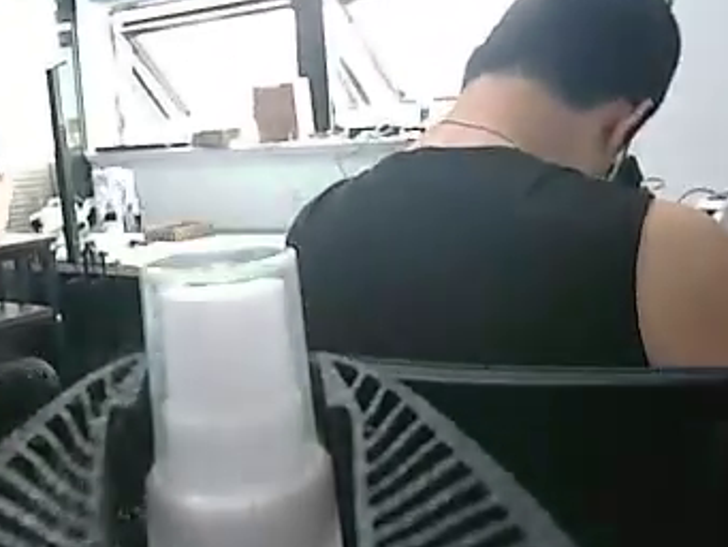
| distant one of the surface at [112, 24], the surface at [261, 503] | surface at [112, 24] |
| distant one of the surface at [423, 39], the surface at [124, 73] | surface at [124, 73] |
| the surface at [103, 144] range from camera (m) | 2.90 |
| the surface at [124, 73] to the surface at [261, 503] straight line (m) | 2.84 |
